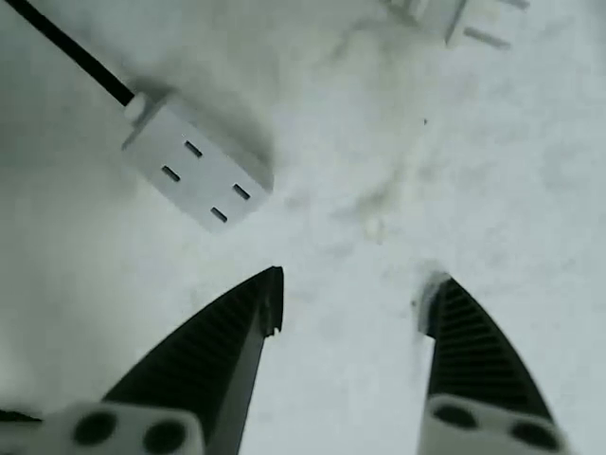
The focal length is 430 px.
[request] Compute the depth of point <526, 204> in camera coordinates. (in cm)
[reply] 18.4 cm
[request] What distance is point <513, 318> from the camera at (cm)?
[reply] 20.5 cm
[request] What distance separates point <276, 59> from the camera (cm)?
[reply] 15.8 cm
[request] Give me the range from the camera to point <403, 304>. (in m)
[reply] 0.199 m
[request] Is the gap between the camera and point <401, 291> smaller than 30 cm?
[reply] Yes
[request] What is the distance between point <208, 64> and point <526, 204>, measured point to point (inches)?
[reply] 5.6 in
